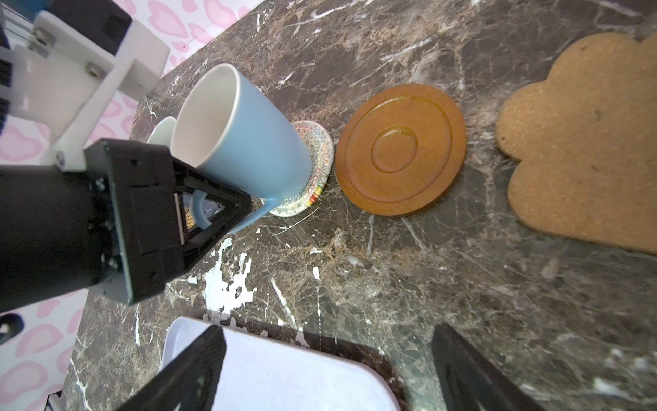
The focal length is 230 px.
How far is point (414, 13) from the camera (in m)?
0.225
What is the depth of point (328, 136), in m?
0.246
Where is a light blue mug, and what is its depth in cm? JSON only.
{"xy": [236, 139], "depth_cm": 15.4}
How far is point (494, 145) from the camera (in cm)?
16.5
